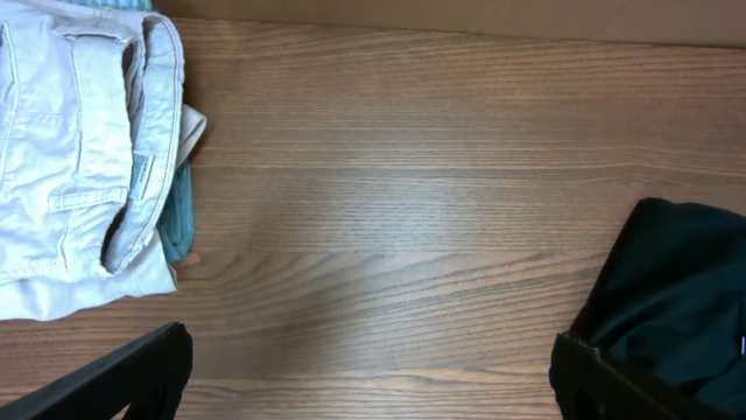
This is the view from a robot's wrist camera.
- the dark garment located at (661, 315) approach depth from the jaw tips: 238 mm
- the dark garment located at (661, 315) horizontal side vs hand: right
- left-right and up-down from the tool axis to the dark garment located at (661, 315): right by 304 mm and down by 202 mm
